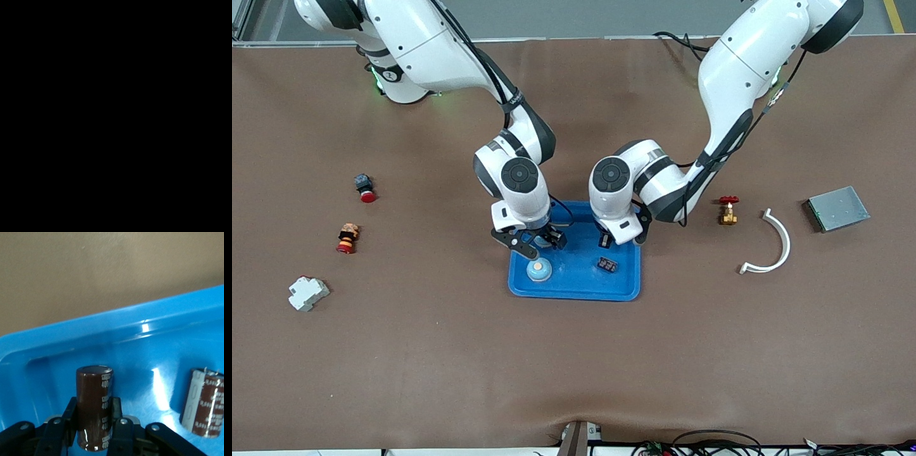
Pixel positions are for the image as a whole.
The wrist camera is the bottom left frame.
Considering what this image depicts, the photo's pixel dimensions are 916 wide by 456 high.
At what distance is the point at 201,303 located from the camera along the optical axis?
0.12m

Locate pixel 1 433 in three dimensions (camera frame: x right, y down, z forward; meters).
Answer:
(-0.064, 0.052, 0.101)

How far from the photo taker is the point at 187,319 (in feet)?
0.45

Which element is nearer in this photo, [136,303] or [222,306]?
[222,306]

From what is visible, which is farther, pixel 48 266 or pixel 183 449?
pixel 48 266

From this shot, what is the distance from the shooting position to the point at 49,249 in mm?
151

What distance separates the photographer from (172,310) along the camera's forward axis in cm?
12.1

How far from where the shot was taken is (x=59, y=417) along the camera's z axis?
0.13 m

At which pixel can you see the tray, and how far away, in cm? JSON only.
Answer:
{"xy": [12, 367], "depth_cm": 14.0}

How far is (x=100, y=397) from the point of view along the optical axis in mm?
131

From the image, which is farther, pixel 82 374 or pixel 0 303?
pixel 0 303

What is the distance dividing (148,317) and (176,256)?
6.7 cm

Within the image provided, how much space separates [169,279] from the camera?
0.15 meters

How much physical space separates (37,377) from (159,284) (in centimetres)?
13.2

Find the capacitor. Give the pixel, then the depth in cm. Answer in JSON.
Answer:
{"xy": [94, 407], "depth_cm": 13.1}

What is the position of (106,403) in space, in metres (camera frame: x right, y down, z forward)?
(-0.004, 0.045, 0.135)

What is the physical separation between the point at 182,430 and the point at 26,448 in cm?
12.8

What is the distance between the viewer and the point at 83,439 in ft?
0.45

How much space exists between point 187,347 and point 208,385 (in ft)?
0.12
